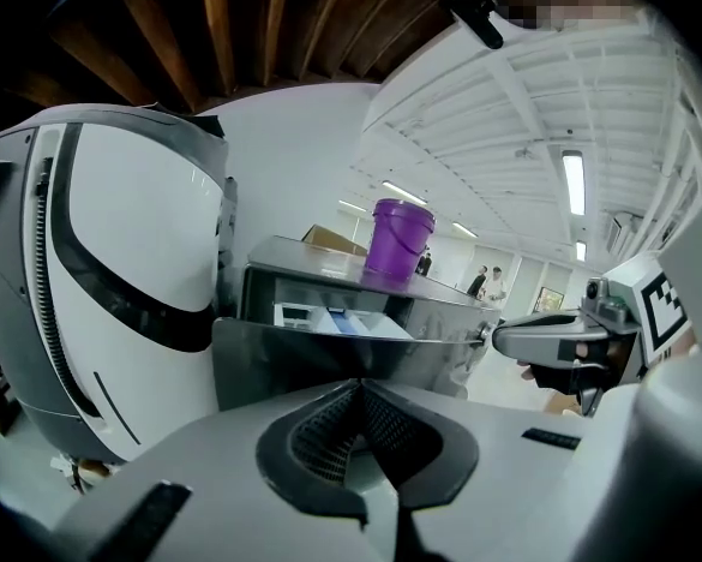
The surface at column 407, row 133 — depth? 81.6 inches.
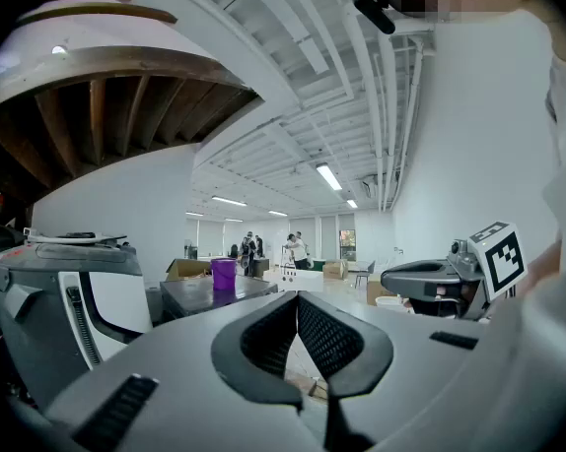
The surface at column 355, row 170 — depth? 115.7 inches.
